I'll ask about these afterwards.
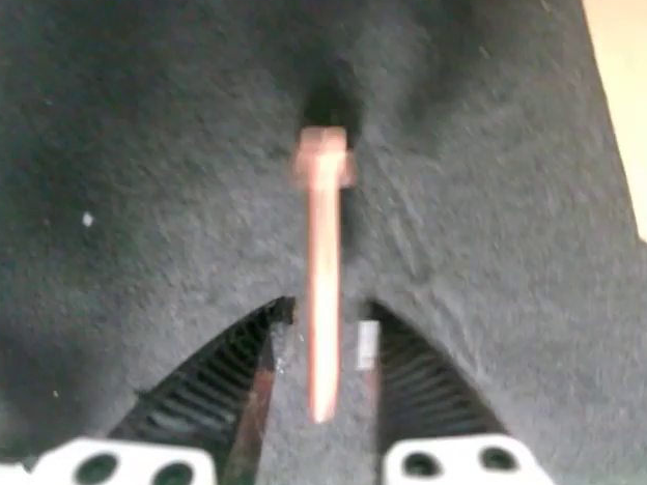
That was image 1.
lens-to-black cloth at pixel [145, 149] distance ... 16 cm
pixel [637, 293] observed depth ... 19 cm
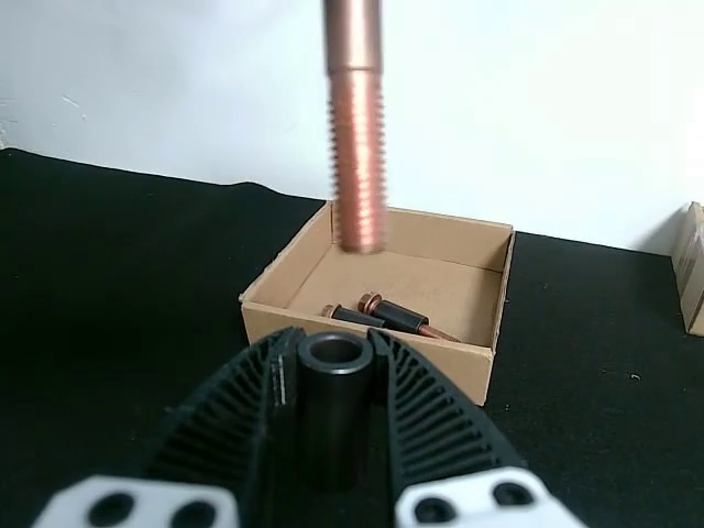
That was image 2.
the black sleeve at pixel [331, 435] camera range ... 12 cm
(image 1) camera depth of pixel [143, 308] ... 19 cm
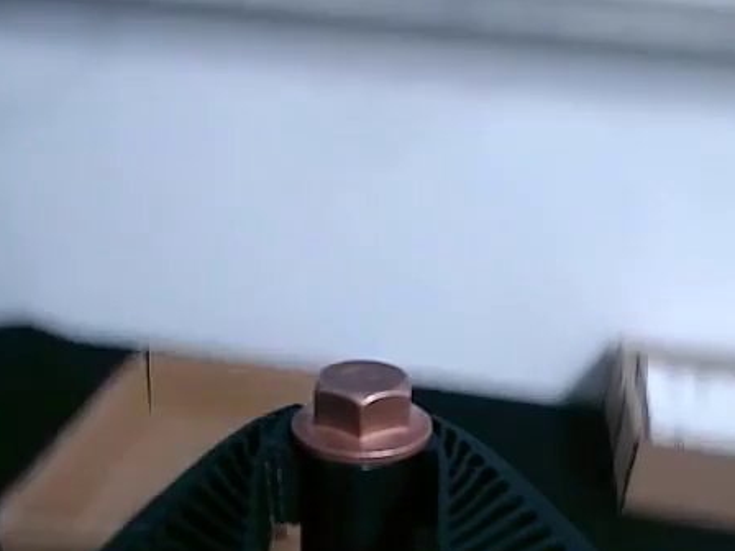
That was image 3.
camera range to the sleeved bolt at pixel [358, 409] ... 11 cm
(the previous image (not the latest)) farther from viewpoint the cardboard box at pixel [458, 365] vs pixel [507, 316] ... pixel [507, 316]
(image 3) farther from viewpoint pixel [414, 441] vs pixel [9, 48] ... pixel [9, 48]
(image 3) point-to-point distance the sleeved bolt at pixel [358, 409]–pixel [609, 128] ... 34 cm
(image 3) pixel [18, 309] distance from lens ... 51 cm
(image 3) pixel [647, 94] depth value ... 40 cm
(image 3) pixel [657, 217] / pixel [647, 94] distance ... 7 cm
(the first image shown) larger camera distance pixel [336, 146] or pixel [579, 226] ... pixel [579, 226]
